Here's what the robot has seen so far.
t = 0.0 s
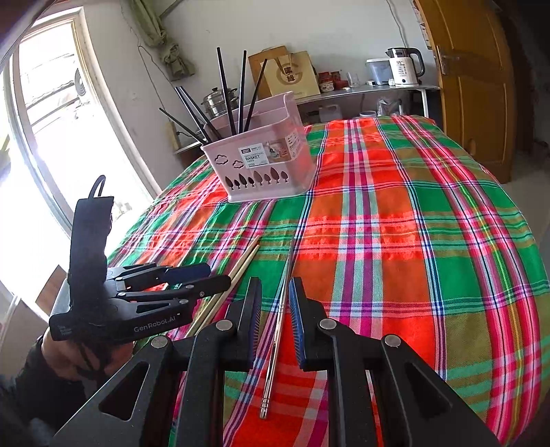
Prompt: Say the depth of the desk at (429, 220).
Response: Roughly 7.0 inches from the viewpoint.

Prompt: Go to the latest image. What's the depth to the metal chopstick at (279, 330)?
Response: Close to 6.3 inches.

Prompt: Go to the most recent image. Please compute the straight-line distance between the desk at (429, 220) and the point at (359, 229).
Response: 3.2 inches or so.

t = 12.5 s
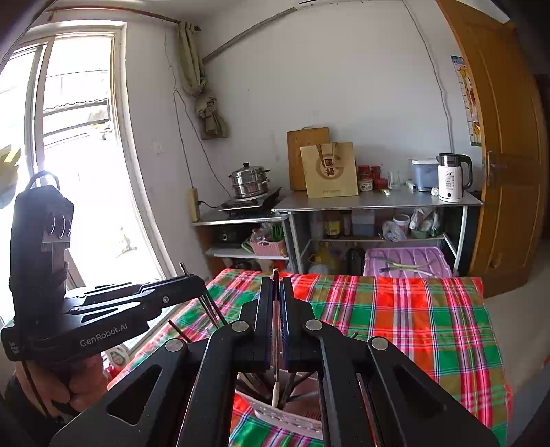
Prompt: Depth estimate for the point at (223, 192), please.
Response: I'd say 68.3 inches.

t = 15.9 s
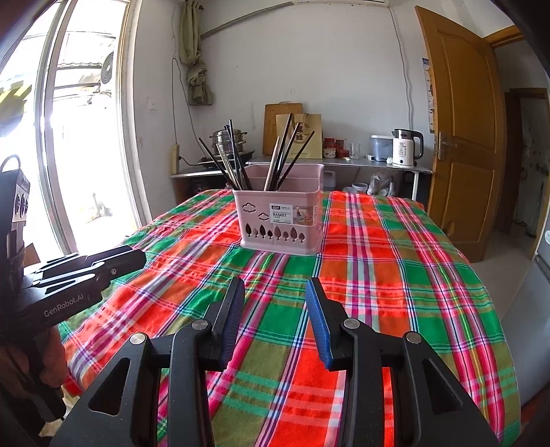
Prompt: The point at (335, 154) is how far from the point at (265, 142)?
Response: 22.2 inches

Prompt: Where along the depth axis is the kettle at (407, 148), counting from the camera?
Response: Its depth is about 39.3 inches.

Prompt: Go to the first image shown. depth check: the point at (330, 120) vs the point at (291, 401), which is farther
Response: The point at (330, 120) is the farther one.

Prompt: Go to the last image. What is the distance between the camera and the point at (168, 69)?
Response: I'd estimate 44.8 inches.

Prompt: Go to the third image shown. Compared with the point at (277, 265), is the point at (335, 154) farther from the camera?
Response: Yep

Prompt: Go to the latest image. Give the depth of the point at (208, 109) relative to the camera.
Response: I'd estimate 64.5 inches.

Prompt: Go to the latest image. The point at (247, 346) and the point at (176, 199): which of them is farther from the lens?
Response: Looks like the point at (176, 199).

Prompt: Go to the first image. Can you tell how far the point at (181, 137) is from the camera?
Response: I'd say 57.5 inches.

